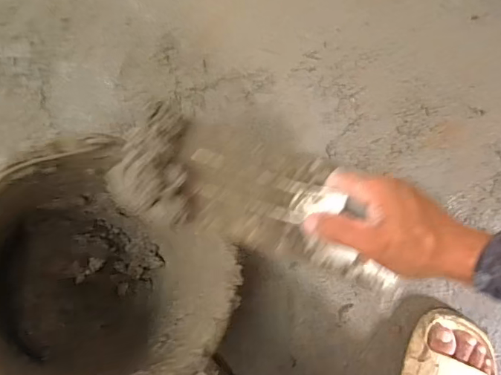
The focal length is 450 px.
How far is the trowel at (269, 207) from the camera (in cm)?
41.2
